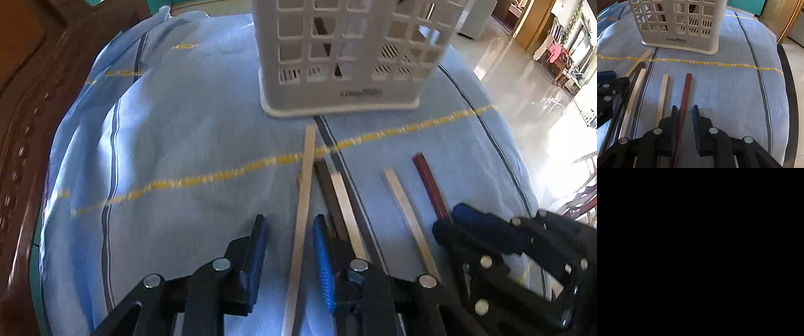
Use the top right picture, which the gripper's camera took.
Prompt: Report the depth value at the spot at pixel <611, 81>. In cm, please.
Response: 10.3 centimeters

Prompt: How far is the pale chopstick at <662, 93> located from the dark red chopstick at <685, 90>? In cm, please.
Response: 2.8 centimeters

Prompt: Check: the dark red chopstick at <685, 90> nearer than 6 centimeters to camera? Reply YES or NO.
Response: NO

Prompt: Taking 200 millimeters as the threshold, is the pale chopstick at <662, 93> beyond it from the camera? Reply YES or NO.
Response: NO

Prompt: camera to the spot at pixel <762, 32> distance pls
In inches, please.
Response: 8.8 inches

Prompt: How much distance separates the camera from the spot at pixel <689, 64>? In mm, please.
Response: 162 millimeters

